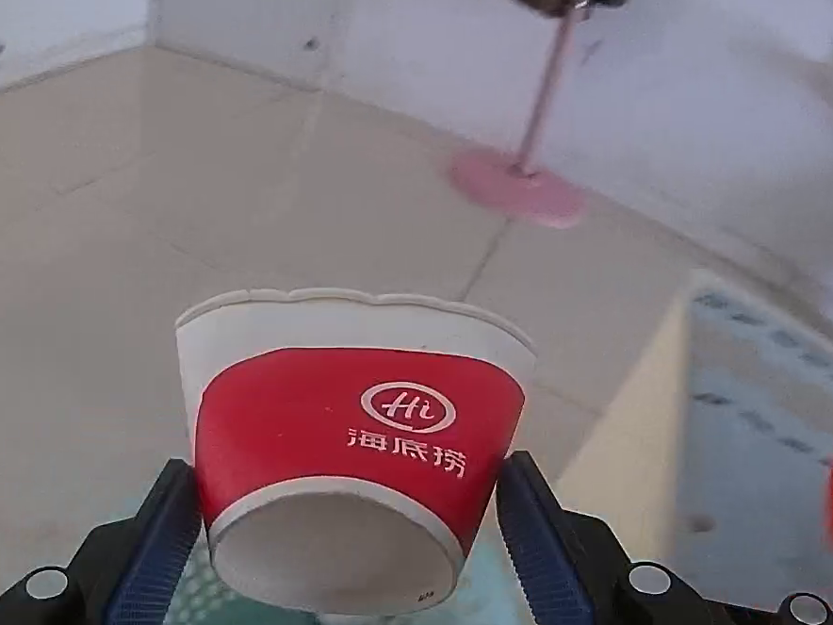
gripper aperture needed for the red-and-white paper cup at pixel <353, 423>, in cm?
6.2 cm
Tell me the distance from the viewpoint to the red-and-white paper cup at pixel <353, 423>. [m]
Looks like 0.108 m.
